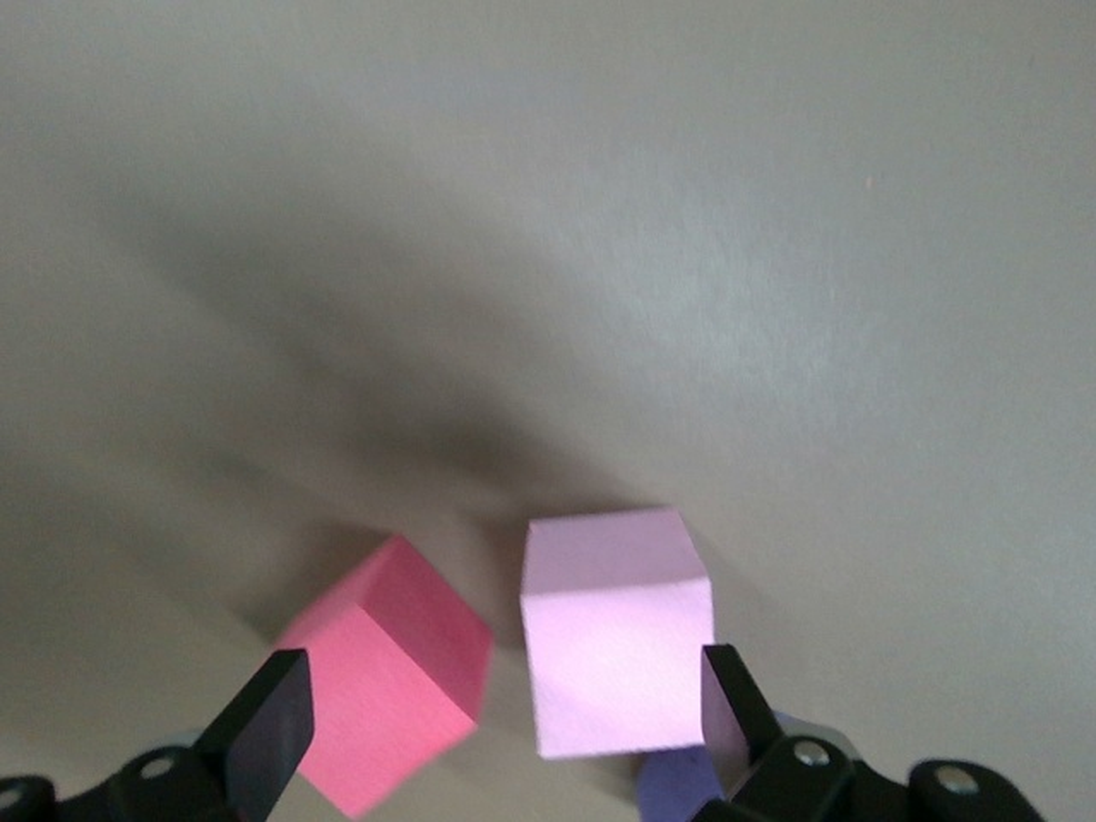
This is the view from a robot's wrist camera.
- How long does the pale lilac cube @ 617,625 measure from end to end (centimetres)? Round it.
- 8 centimetres
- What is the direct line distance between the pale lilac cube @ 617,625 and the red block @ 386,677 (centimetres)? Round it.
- 8 centimetres
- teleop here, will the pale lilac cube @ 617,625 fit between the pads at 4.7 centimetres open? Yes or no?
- no
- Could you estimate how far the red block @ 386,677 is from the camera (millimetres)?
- 220 millimetres
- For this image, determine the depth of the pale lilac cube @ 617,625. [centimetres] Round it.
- 21 centimetres
